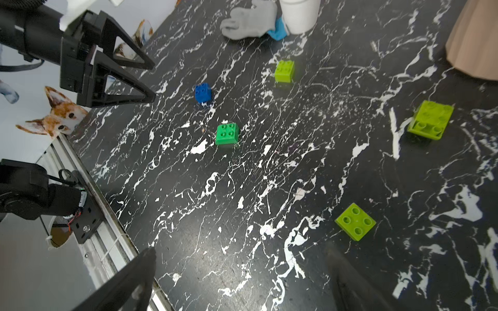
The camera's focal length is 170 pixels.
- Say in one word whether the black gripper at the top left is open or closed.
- Open
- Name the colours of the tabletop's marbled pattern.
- black and white
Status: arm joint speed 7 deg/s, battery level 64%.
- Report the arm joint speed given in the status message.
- The arm joint speed is 7 deg/s.
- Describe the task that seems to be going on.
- A robot seems to be picking up or sorting toy bricks scattered on a table.
- Is the lego near (227, 134) within a radius of 53 cm around the gripper fingertips?
- Yes
